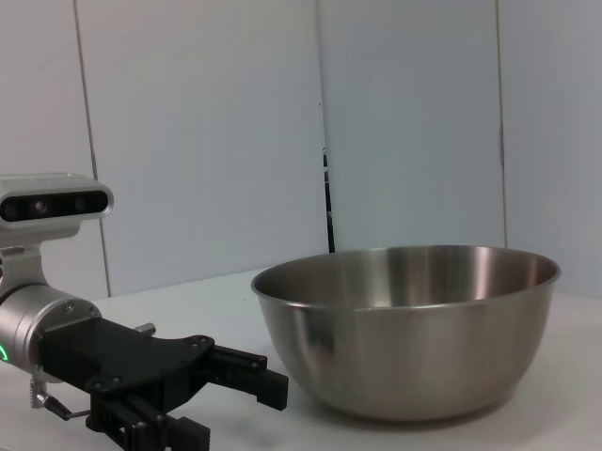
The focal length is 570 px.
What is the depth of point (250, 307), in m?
0.717
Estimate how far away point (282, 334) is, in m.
0.372
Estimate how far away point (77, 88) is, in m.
0.796
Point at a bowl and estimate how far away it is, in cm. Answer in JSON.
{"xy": [396, 334], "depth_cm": 32.2}
